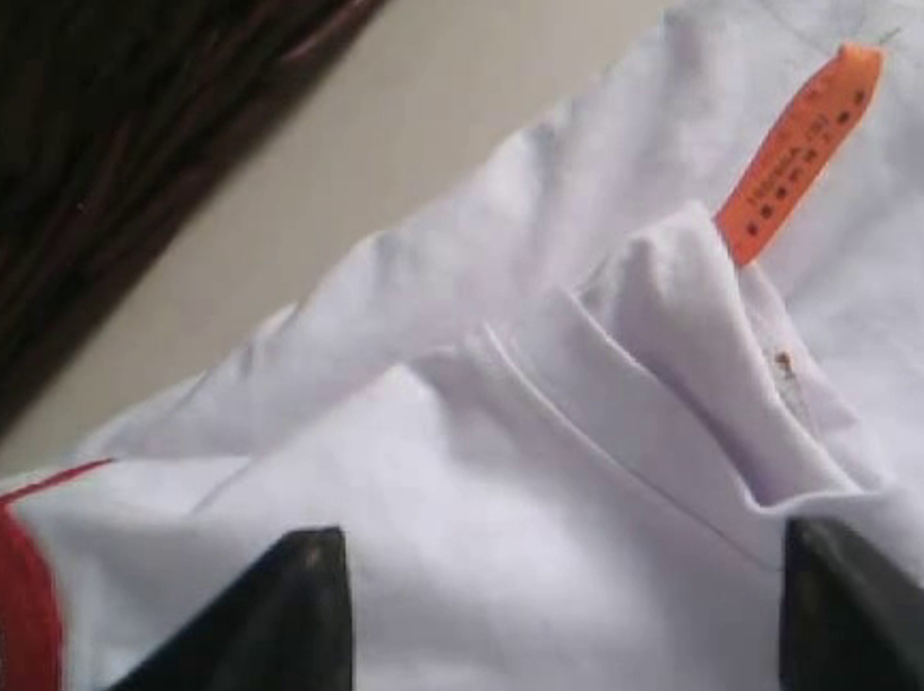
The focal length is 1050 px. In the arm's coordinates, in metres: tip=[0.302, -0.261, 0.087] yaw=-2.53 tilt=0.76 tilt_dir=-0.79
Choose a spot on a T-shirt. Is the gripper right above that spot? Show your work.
T-shirt: pixel (513, 579)
Going straight down, the gripper lands at: (628, 657)
Error right in the image ≈ -0.022 m
Error up in the image ≈ 0.014 m
Image right, in the arm's axes = (cos(yaw), sin(yaw)) = (cos(-2.53), sin(-2.53)) = (-0.819, -0.574)
Image up, in the arm's axes = (-sin(yaw), cos(yaw)) = (0.574, -0.819)
Move = error right × image right + error up × image up = -0.022 × (-0.819, -0.574) + 0.014 × (0.574, -0.819) = (0.026, 0.001) m
New position = tip + move = (0.302, -0.261) + (0.026, 0.001) = (0.328, -0.260) m
Distance to move = √(0.026² + 0.001²) = 0.026 m
Lined up (within 0.02 m)? 0.026 ≥ 0.02, so no
